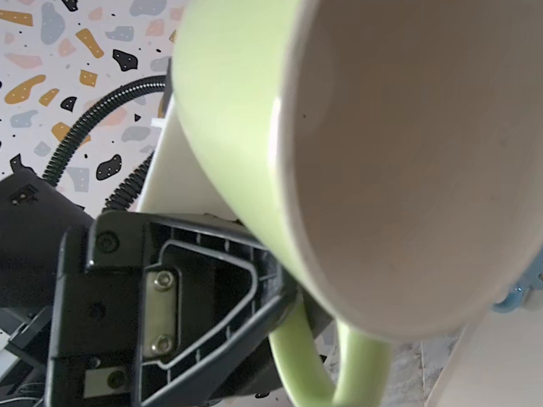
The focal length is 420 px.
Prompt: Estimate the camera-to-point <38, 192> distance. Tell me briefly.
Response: Estimated at 0.236 metres.

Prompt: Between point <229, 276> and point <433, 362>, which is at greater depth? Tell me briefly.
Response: I think point <433, 362>.

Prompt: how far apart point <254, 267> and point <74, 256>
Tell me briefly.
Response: Best guess: 0.080 metres.

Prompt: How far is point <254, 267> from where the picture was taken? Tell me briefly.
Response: 0.135 metres from the camera.

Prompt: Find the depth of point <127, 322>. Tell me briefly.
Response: Maybe 0.179 metres.

